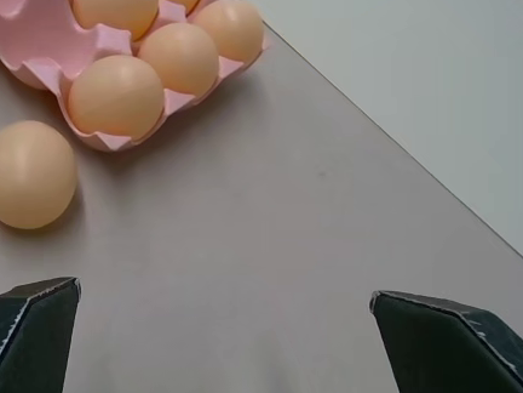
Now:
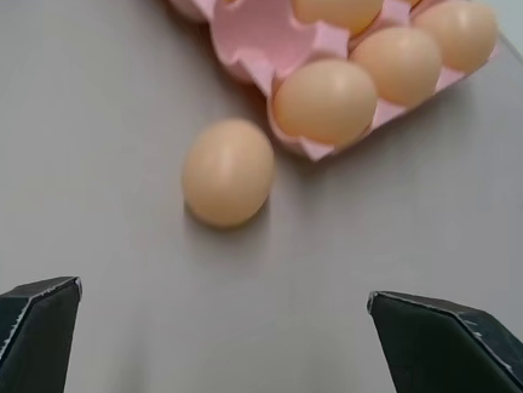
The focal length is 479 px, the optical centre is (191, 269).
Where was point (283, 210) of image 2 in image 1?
[98, 207]
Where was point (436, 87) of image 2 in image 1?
[219, 76]
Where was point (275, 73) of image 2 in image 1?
[63, 74]
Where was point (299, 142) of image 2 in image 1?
[96, 137]
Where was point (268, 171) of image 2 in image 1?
[70, 169]
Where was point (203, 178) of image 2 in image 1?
[1, 184]
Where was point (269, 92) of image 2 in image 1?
[59, 93]
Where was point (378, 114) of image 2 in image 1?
[169, 104]
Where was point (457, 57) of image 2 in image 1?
[232, 48]
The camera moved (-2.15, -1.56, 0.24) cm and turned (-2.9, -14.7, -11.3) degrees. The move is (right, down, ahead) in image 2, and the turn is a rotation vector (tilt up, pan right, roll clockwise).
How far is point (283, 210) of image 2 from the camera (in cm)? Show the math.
Match in image 1: (98, 207)
Lens distortion: small
Without the rotation = (98, 207) rotated by (2.9, 14.7, 11.3) degrees = (237, 178)
Disparity in x = 237 − 283 = -46 px
Pixels from centre = 237 − 191 = 46 px
Depth = (focal length × move right − pixels from centre × move ahead) ÷ disparity = (479 × (-2.15) − 46 × 0.24) ÷ (-46) = (-1029.85 − 11.04) ÷ (-46) = -1040.89 ÷ (-46) = 22.6 cm
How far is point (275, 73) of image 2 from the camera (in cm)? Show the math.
Match in image 1: (63, 74)
Lens distortion: small
Without the rotation = (63, 74) rotated by (2.9, 14.7, 11.3) degrees = (229, 41)
Disparity in x = 229 − 275 = -46 px
Pixels from centre = 229 − 191 = 38 px
Depth = (focal length × move right − pixels from centre × move ahead) ÷ disparity = (479 × (-2.15) − 38 × 0.24) ÷ (-46) = (-1029.85 − 9.12) ÷ (-46) = -1038.97 ÷ (-46) = 22.6 cm
